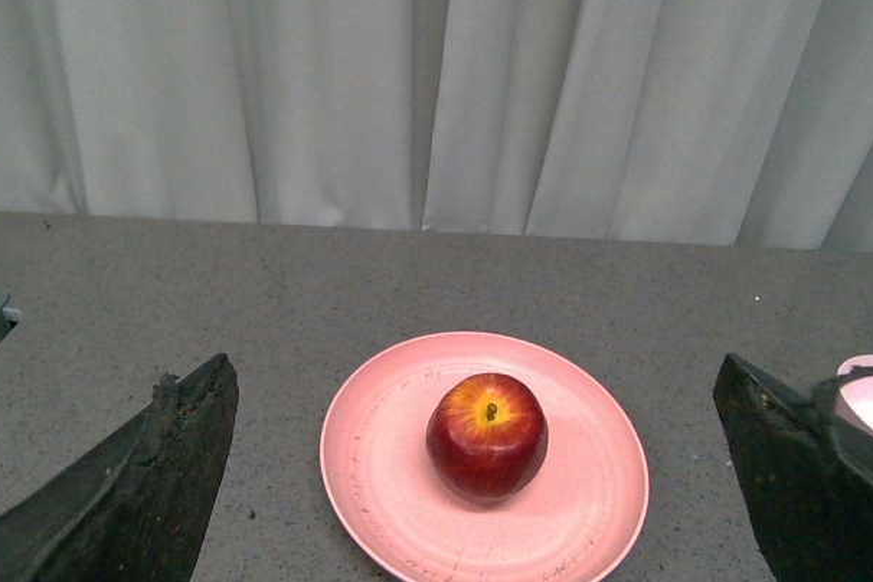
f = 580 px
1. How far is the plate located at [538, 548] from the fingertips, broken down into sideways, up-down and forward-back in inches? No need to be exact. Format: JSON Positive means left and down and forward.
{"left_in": -3, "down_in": 11, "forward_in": 6}
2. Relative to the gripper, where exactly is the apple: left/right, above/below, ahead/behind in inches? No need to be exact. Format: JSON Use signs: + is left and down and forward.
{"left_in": -1, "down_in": 8, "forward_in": 7}
